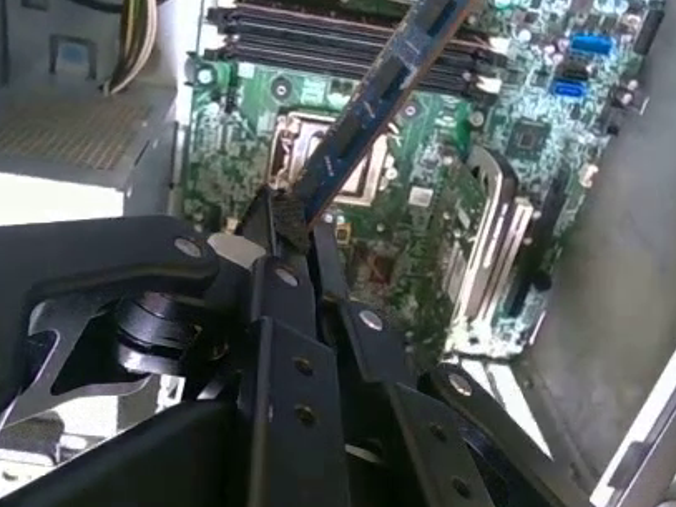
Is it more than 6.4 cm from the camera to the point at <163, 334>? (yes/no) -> yes
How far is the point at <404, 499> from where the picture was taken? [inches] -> approximately 3.2 in
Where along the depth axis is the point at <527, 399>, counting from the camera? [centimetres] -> approximately 44.6 cm
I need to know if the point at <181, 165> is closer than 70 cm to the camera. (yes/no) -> yes
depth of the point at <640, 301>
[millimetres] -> approximately 358 mm
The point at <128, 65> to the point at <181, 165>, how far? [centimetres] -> approximately 7.0 cm
